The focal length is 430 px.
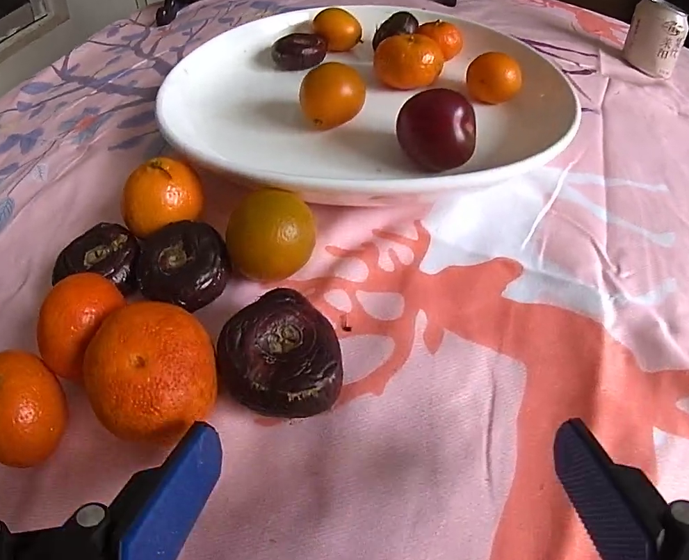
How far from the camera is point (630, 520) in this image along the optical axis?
0.059 m

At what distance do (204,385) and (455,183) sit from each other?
11.6 cm

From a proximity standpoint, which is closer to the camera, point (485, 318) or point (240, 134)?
point (485, 318)

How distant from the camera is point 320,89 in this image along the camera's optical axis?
213 millimetres

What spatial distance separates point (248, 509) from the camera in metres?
0.119

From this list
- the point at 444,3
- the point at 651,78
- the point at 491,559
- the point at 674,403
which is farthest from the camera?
the point at 444,3

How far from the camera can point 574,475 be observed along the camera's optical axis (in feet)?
0.290

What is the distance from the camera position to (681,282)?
0.531 feet

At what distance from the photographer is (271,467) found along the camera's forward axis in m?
0.128

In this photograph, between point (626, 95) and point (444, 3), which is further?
point (444, 3)

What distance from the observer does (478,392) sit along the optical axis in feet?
0.459

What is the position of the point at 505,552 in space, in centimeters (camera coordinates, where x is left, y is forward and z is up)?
(-4.7, 10.4, -8.3)

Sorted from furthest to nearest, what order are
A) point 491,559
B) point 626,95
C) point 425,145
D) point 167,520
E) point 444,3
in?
point 444,3, point 626,95, point 425,145, point 491,559, point 167,520

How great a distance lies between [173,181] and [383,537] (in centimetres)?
16.4

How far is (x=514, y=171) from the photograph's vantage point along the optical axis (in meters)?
0.165

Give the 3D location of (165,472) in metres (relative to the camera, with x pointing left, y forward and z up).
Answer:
(0.042, 0.085, -0.043)

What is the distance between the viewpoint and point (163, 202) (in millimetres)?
177

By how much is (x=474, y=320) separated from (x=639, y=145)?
0.672 ft

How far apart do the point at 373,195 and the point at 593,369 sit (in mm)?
108

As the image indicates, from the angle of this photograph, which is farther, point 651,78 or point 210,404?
point 651,78

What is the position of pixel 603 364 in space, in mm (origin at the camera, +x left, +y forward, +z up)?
(-99, 140, -32)

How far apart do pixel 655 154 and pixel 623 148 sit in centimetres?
2.9

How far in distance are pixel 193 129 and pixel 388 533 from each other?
8.58 inches
